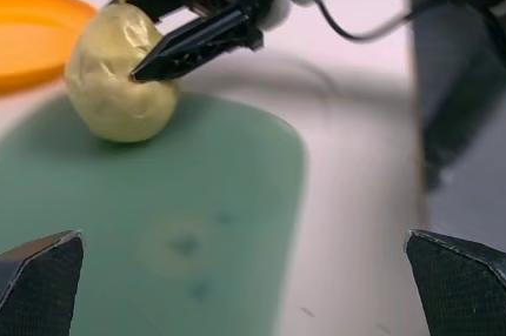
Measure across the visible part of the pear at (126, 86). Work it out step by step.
True span ≈ 8.1 cm
Opposite edges: (88, 23), (156, 135)
Apparent span = √((156 - 88)² + (135 - 23)²) = 131 px
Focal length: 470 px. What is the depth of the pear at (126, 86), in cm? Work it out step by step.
Depth = focal length × true span / apparent span = 470 × 8.1 / 131 = 29.1 cm
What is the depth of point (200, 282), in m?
0.238
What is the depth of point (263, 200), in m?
0.286
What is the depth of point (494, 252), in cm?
7.9
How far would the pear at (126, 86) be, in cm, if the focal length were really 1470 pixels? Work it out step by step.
Depth = focal length × true span / apparent span = 1470 × 8.1 / 131 = 90.9 cm
